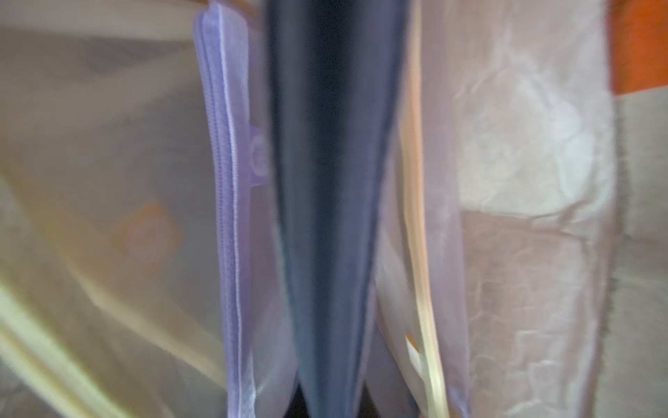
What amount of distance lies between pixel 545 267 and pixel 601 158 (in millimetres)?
55

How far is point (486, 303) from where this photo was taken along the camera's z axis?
0.459 feet

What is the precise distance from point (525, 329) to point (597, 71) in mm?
115

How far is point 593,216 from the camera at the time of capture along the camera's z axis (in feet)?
0.38

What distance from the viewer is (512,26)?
0.10 m

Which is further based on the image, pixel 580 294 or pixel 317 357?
pixel 580 294

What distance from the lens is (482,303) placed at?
142mm

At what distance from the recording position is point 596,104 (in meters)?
0.10

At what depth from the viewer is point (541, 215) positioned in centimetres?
13.2

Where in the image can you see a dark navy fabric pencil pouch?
(332, 181)

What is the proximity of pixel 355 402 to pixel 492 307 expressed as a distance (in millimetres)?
118

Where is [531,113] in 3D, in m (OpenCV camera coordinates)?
(0.095, -0.040, 0.110)

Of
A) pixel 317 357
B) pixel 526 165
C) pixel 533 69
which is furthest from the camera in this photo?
pixel 526 165

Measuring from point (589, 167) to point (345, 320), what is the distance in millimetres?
132

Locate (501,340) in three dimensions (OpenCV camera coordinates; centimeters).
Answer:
(9.5, 7.0, 13.0)

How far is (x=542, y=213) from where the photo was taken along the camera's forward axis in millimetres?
132

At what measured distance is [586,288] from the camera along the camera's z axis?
114mm

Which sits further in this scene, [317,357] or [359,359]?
[359,359]
